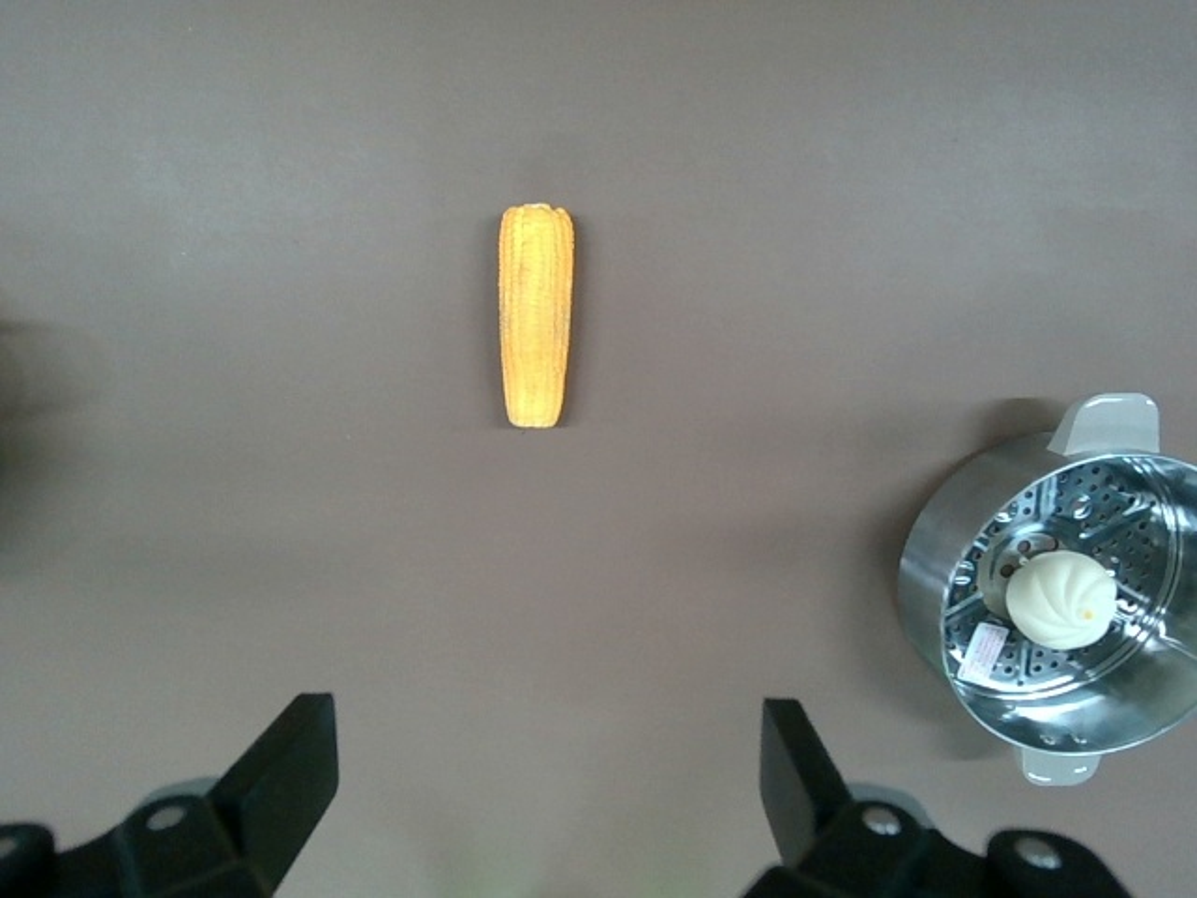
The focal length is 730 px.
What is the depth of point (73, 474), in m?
0.56
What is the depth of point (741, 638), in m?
0.61
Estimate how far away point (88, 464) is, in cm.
55.4
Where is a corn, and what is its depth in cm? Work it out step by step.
Position in the image: (533, 232)
Edge pixels: (530, 427), (538, 205)
Span in pixels = √((538 - 530)² + (427 - 205)²) = 222 px
True span ≈ 15.3 cm
Depth = focal length × true span / span in pixels = 730 × 15.3 / 222 = 50.3 cm
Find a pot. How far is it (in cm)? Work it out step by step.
Position in the image: (1091, 487)
Edge pixels: (989, 449), (1162, 732)
Span in pixels = √((1162 - 989)² + (732 - 449)²) = 332 px
True span ≈ 25.7 cm
Depth = focal length × true span / span in pixels = 730 × 25.7 / 332 = 56.5 cm
